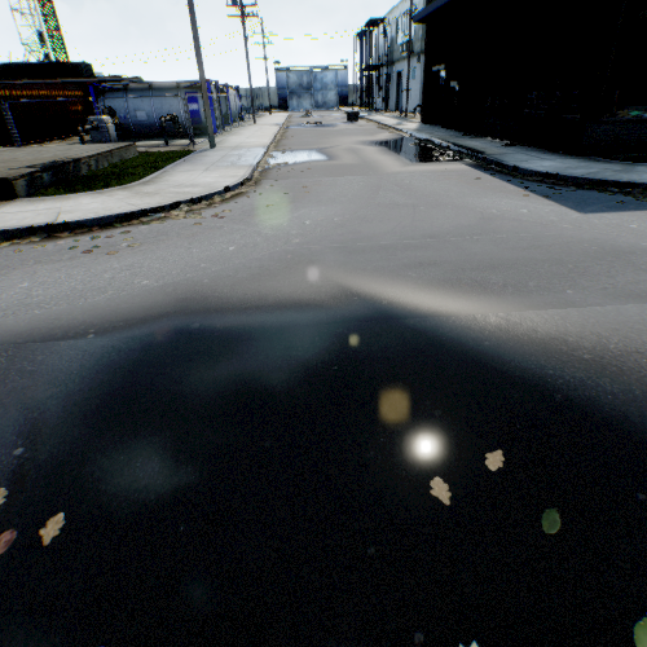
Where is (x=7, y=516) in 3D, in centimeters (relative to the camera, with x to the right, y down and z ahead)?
(-188, 115, 256)

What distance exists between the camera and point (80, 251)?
6.95 metres

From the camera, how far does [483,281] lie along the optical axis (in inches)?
204

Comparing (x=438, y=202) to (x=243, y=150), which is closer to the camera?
(x=438, y=202)

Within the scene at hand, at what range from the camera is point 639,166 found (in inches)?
422

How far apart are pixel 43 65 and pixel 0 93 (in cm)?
3280

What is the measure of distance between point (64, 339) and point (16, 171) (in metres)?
9.04

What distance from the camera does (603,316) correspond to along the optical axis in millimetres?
4273

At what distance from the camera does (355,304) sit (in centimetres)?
478

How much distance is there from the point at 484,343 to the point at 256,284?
2937 millimetres

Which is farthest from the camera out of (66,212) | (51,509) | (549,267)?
(66,212)

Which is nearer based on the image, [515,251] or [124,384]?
[124,384]

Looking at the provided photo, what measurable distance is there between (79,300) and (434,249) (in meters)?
4.94

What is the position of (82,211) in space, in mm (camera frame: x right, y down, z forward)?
(-4960, -2314, 8633)

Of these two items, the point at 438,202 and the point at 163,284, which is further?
the point at 438,202

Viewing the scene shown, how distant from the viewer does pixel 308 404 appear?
10.8 feet

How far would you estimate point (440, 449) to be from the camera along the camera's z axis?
111 inches

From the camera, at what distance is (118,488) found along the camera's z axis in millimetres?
2696

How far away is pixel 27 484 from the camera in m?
2.76

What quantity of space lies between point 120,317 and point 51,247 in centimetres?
360

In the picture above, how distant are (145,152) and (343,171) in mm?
10471

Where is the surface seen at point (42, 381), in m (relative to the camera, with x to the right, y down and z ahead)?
(-2.49, 0.51, 3.77)

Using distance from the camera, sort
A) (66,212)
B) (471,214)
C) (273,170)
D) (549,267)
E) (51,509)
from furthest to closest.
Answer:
(273,170) > (66,212) > (471,214) > (549,267) > (51,509)
